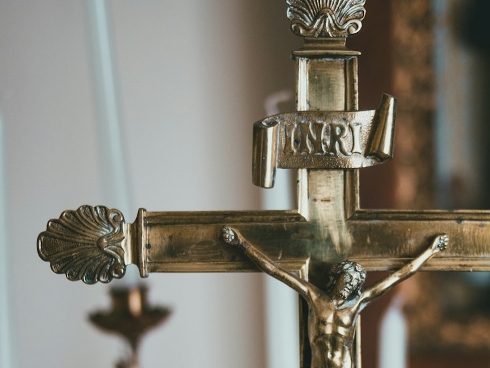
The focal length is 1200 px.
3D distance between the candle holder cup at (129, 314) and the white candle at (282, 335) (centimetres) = 9.4
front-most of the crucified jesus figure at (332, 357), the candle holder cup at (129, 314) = crucified jesus figure
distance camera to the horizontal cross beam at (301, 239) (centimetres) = 61.7
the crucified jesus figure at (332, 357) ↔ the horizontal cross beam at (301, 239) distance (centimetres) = 6.3
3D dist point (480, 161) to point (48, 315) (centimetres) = 34.2
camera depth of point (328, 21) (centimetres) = 59.4
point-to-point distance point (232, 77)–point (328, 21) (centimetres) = 30.5
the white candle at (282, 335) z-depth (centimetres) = 74.0
